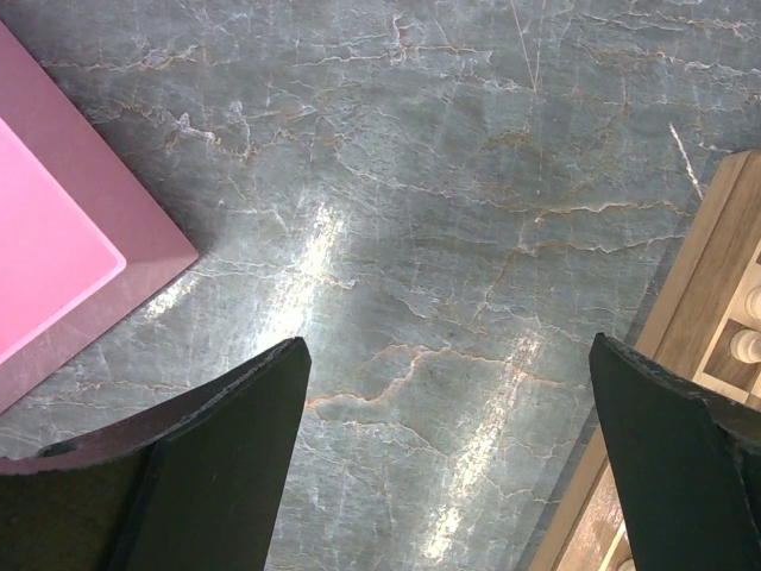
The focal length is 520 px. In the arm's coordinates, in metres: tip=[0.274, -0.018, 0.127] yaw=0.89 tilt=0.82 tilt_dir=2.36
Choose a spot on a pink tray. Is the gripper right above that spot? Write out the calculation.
Pink tray: at (63, 243)
Going straight down, the gripper lands at: (424, 307)
Error right in the picture ≈ -0.170 m
Error up in the picture ≈ 0.032 m
Picture right, in the arm's axes = (cos(yaw), sin(yaw)) = (cos(0.89), sin(0.89)) = (0.629, 0.777)
Picture up, in the arm's axes = (-sin(yaw), cos(yaw)) = (-0.777, 0.629)
Move = error right × picture right + error up × picture up = -0.170 × (0.629, 0.777) + 0.032 × (-0.777, 0.629) = (-0.132, -0.112) m
Target = tip + move = (0.274, -0.018) + (-0.132, -0.112) = (0.142, -0.130) m
Length of the move = √((-0.132)² + (-0.112)²) = 0.173 m
Lined up (within 0.02 m)? 0.173 ≥ 0.02, so no
